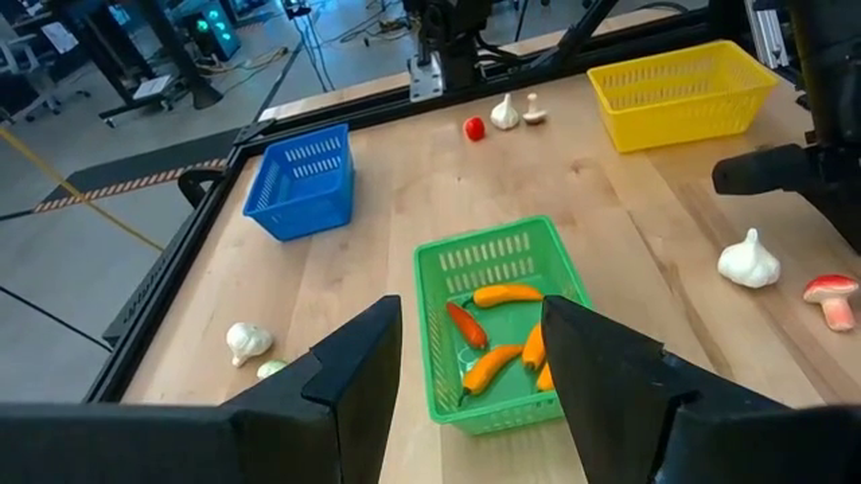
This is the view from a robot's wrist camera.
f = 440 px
[request] Suppose someone rolled the white garlic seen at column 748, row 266 directly at the red pepper seen at column 474, row 334. Would it head toward the left or right of the photo?
[reply] left
[request] Right or left: which direction should I push the white garlic to widen its gap from the photo's centre line?
[reply] right
